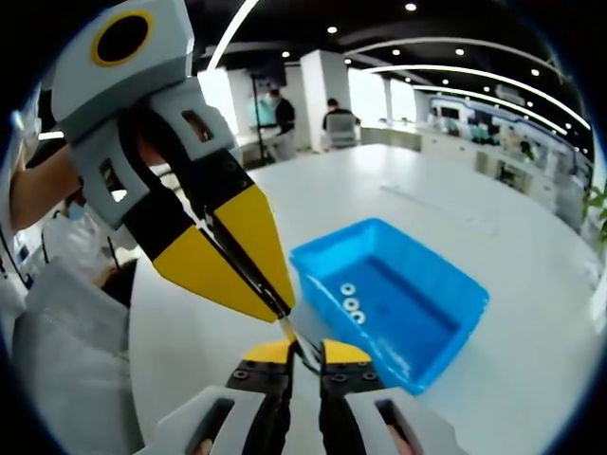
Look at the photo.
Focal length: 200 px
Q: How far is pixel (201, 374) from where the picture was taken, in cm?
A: 14.6 centimeters, roughly.
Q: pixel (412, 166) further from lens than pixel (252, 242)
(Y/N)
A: Y
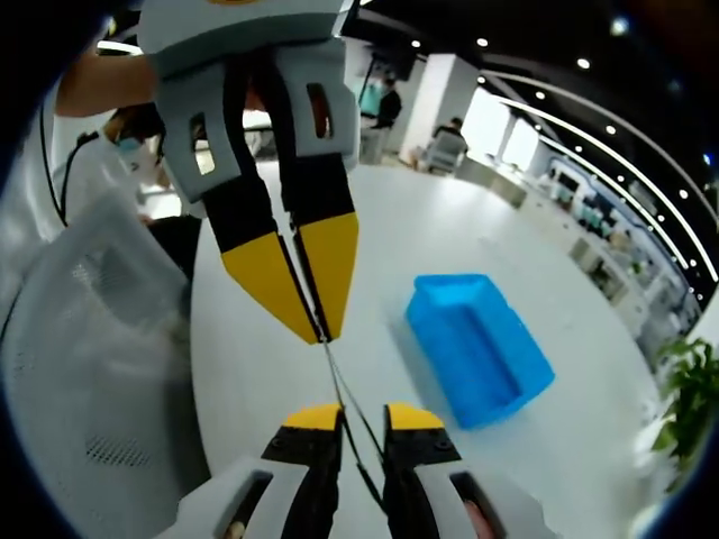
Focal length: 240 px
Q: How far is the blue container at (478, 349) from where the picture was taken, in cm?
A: 27.3 centimeters, roughly.
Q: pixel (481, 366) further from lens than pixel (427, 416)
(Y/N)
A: Y
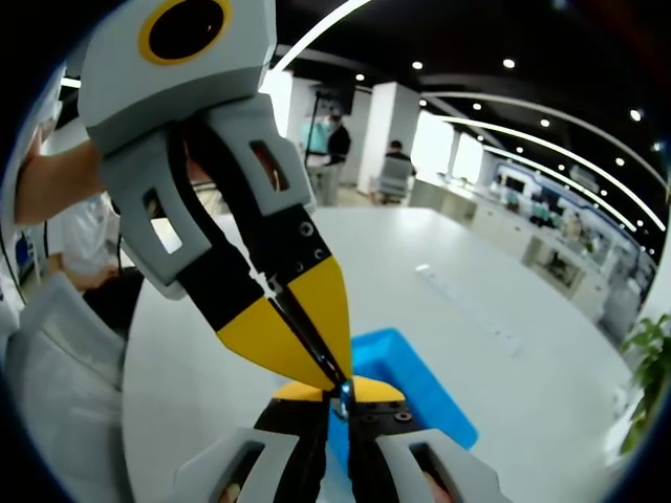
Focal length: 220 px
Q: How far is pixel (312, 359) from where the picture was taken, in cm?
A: 7.8 centimeters, roughly.
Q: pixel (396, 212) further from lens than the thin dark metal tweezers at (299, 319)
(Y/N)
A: Y
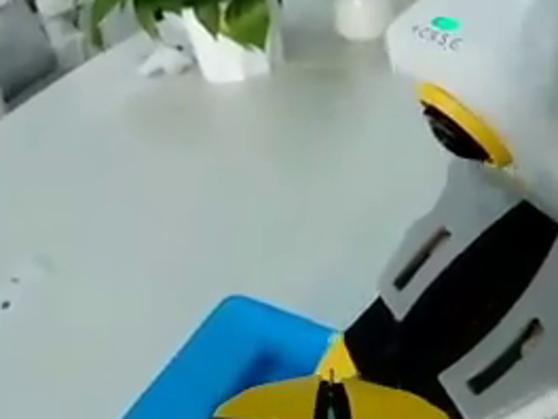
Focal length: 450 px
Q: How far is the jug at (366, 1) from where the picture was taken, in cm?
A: 63.2 centimeters, roughly.
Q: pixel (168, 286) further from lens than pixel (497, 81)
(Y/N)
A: Y
